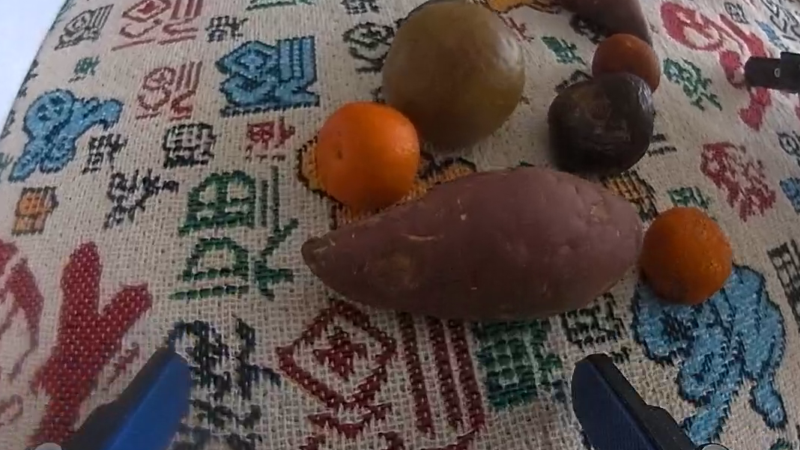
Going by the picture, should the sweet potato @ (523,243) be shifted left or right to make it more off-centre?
Right
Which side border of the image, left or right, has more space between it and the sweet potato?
Left
